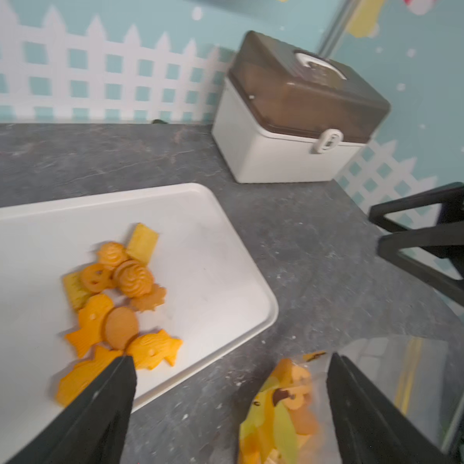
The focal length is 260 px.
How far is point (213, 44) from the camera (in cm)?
56.3
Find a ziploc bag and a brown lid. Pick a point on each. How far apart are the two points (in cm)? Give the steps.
Ziploc bag: at (286, 430), depth ≈ 25.7 cm
Brown lid: at (304, 94), depth ≈ 42.8 cm
Gap across the image ≈ 39.9 cm
Depth gap = 42.8 - 25.7 = 17.1 cm
Total distance = √(gap across the image² + depth gap²) = √(39.9² + 17.1²) = 43.4 cm
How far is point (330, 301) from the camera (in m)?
0.452
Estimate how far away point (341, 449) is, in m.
0.085
